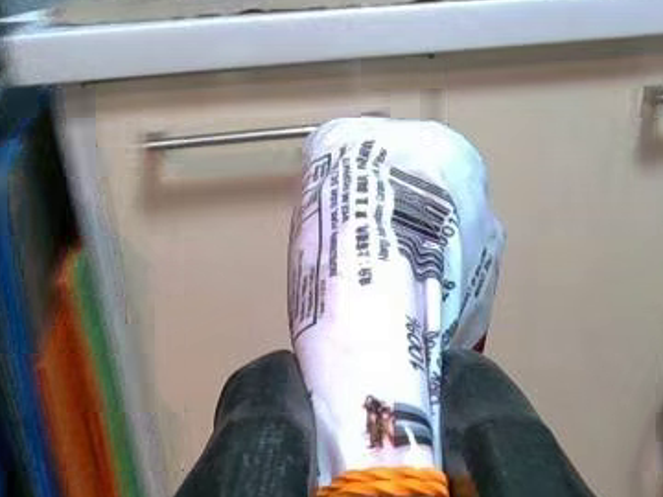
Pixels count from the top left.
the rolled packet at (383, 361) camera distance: 8.2 centimeters
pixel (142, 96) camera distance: 59.8 centimeters
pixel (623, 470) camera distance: 87.1 centimeters
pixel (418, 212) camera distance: 9.8 centimeters
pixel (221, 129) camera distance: 62.3 centimeters
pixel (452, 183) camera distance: 10.4 centimeters
